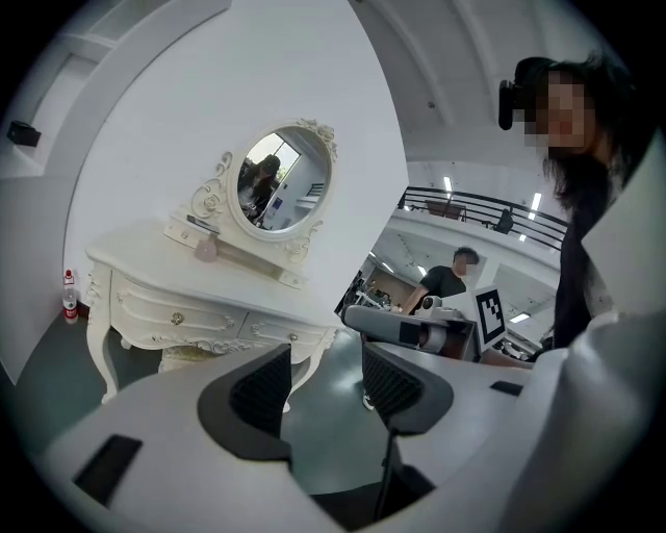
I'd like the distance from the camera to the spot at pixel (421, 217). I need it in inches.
111.8 in

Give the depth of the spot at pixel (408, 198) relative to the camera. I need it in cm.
356.4 cm

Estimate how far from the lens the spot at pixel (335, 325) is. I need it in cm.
69.3 cm

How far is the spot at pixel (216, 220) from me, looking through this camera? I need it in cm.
60.6 cm

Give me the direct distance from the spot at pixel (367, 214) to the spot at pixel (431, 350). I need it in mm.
1120 mm

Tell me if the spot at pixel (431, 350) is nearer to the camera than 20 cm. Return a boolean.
true

